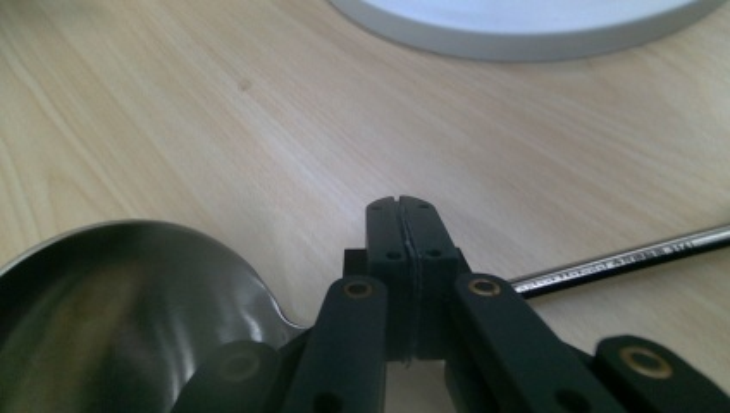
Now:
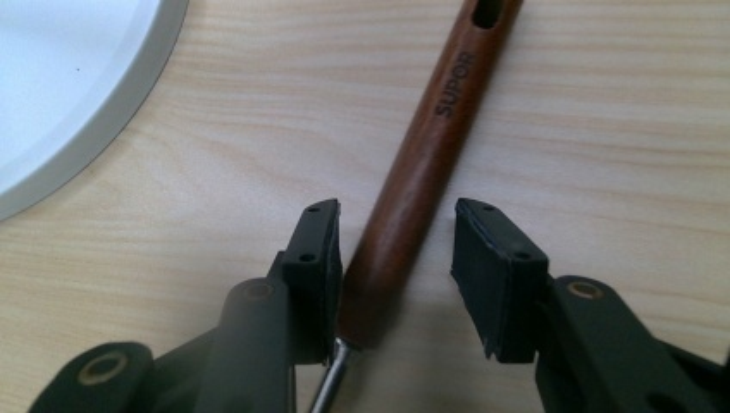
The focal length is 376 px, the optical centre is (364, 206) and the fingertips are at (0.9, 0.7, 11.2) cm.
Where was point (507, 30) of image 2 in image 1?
out of view
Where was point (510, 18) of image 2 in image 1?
out of view
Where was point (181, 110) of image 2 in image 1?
[719, 59]
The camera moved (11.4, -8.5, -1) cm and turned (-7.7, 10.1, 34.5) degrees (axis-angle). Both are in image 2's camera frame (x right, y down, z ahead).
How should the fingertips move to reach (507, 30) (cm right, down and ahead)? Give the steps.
Same point in image 1: out of view, so can't triangulate
Estimated depth ≈ 9.9 cm
Right of the camera = (x - centre x) * depth / focal length = (507 - 364) * 9.9 / 376 = 3.8 cm
Down from the camera = (y - centre y) * depth / focal length = (30 - 206) * 9.9 / 376 = -4.6 cm
From the fingertips = (right, down, depth) - fingertips = (3.8, -4.6, 9.9) - (0.9, 0.7, 11.2) = (2.9, -5.3, -1.3) cm
Between the fingers? no
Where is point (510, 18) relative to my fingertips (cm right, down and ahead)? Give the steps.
Same point in image 1: out of view, so can't triangulate
Estimated depth ≈ 9.9 cm
Right of the camera = (x - centre x) * depth / focal length = (510 - 364) * 9.9 / 376 = 3.8 cm
Down from the camera = (y - centre y) * depth / focal length = (18 - 206) * 9.9 / 376 = -5.0 cm
From the fingertips = (right, down, depth) - fingertips = (3.8, -5.0, 9.9) - (0.9, 0.7, 11.2) = (2.9, -5.7, -1.3) cm
Between the fingers? no
